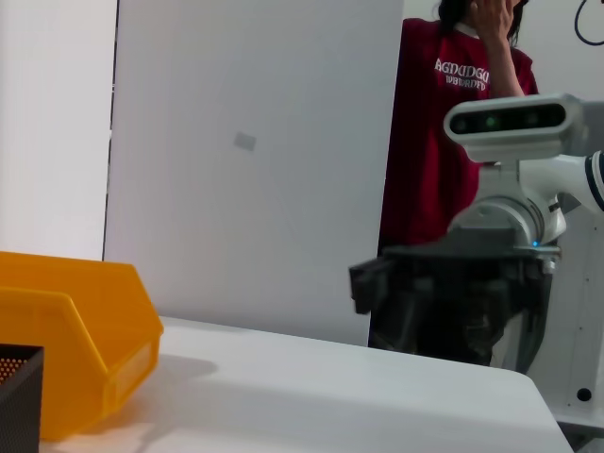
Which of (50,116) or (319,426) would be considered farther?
(50,116)

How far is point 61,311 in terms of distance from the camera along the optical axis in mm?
420

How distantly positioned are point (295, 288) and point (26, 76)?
439mm

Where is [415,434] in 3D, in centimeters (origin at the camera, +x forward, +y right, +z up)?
(52.8, 10.9, -18.8)

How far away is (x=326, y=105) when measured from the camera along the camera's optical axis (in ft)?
2.66

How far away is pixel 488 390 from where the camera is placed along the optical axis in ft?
2.18

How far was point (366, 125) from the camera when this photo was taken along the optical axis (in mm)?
807

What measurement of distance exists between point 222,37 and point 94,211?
309mm

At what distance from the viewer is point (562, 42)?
6.647ft

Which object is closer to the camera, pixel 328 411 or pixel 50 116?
pixel 328 411

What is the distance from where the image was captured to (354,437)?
1.668 ft

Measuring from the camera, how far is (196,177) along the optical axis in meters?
0.84

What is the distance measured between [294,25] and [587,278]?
152.8cm

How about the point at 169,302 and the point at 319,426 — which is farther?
the point at 169,302

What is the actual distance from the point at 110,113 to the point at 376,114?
1.259 feet

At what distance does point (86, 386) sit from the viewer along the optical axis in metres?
0.43

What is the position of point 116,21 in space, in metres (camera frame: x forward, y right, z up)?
(0.831, -0.256, 0.298)

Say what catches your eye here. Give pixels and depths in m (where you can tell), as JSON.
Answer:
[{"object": "trash can", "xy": [71, 341], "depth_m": 0.425}, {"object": "pen holder", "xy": [19, 397], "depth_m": 0.307}, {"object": "red shirt", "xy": [427, 151]}]
